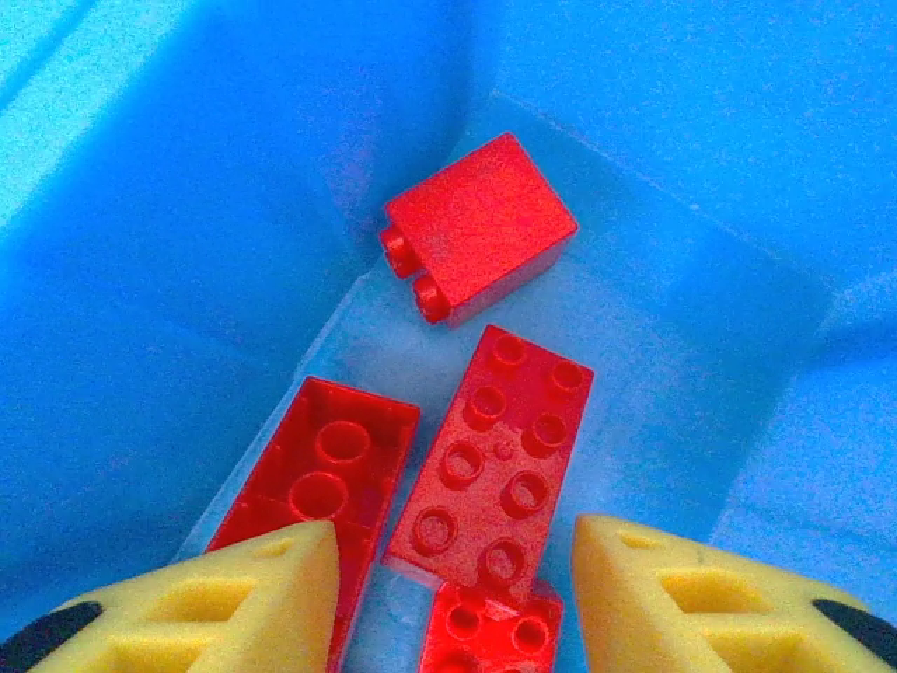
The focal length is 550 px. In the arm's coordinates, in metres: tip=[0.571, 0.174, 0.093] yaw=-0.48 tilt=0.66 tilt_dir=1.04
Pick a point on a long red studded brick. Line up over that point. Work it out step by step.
Long red studded brick: at (492, 464)
Going straight down, the gripper lands at: (450, 524)
Offset right in the picture: about 0.011 m
Offset up in the picture: about 0.012 m
Picture right, in the arm's axes = (cos(yaw), sin(yaw)) = (cos(-0.48), sin(-0.48)) = (0.887, -0.462)
Picture up, in the arm's axes = (-sin(yaw), cos(yaw)) = (0.462, 0.887)
Move = offset right * picture right + offset up * picture up = 0.011 * (0.887, -0.462) + 0.012 * (0.462, 0.887) = (0.015, 0.006) m
Goal = tip + move = (0.571, 0.174) + (0.015, 0.006) = (0.586, 0.180) m
Length of the move = sqrt(0.015^2 + 0.006^2) = 0.016 m
Lined up already (within 0.02 m)? 0.016 < 0.02, so yes
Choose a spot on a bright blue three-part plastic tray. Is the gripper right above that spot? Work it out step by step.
Bright blue three-part plastic tray: at (168, 211)
Going straight down, the gripper lands at: (450, 524)
Offset right in the picture: about -0.041 m
Offset up in the picture: about 0.049 m
Picture right, in the arm's axes = (cos(yaw), sin(yaw)) = (cos(-0.48), sin(-0.48)) = (0.887, -0.462)
Picture up, in the arm's axes = (-sin(yaw), cos(yaw)) = (0.462, 0.887)
Move = offset right * picture right + offset up * picture up = -0.041 * (0.887, -0.462) + 0.049 * (0.462, 0.887) = (-0.014, 0.062) m
Goal = tip + move = (0.571, 0.174) + (-0.014, 0.062) = (0.557, 0.236) m
Length of the move = sqrt((-0.014)^2 + 0.062^2) = 0.064 m
Lined up (within 0.02 m)? 0.064 >= 0.02, so no
